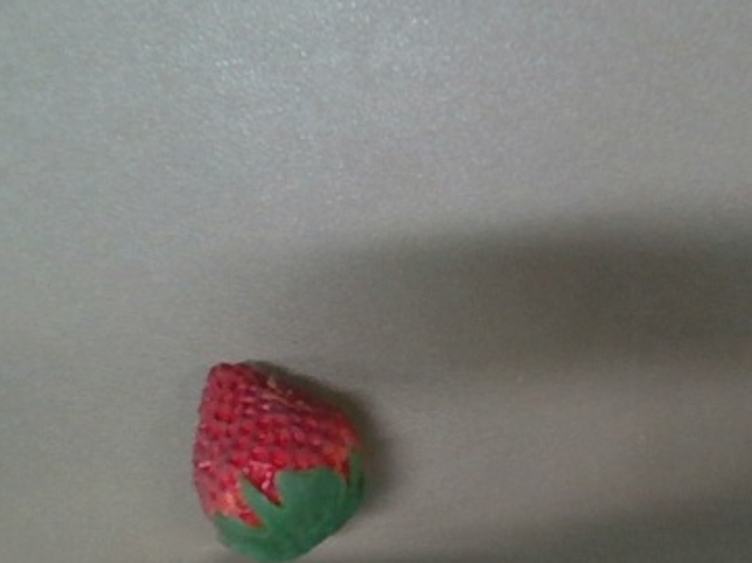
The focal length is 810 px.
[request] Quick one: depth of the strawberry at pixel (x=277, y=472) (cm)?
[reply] 14.4 cm.
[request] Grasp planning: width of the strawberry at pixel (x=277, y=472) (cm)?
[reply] 3.3 cm.
